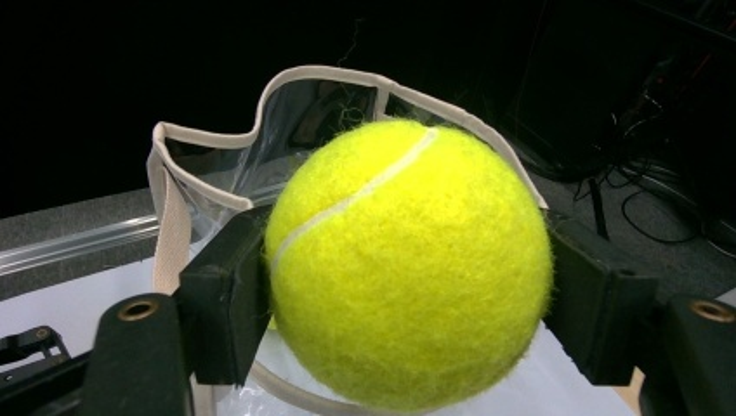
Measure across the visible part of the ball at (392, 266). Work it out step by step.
Physical size ≈ 5.9 cm
Endpoints: (271, 287), (548, 240)
Apparent size = √((548 - 271)² + (287 - 240)²) = 281 px
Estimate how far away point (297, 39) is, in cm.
110.9
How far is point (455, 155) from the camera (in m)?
0.073
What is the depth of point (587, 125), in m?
1.451
